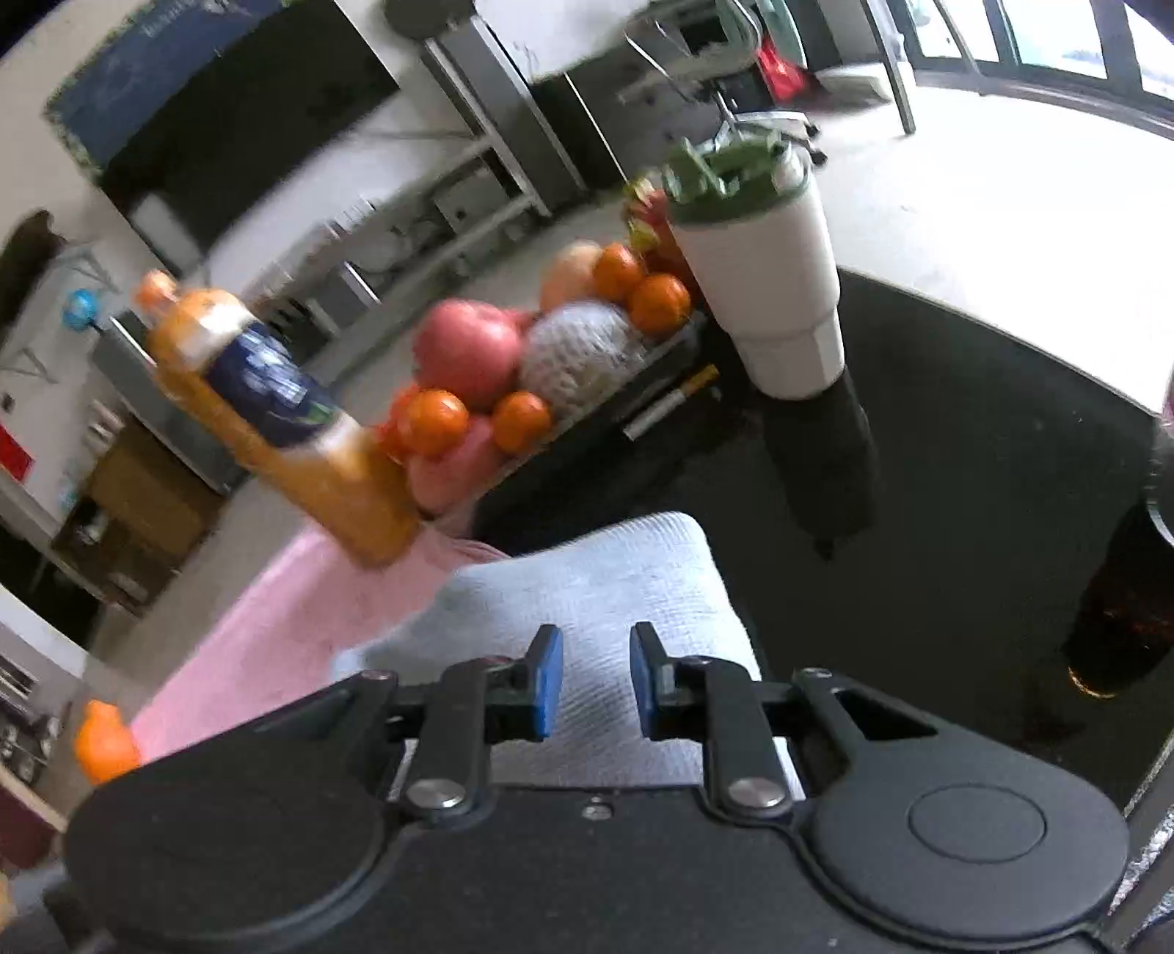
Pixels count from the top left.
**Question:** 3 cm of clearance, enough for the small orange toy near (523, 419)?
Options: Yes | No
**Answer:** No

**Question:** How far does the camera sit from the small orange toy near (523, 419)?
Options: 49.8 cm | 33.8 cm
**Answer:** 33.8 cm

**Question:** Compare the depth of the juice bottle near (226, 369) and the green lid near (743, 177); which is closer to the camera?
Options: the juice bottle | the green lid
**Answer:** the green lid

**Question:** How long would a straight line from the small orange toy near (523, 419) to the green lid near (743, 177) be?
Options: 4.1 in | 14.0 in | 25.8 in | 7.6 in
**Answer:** 7.6 in

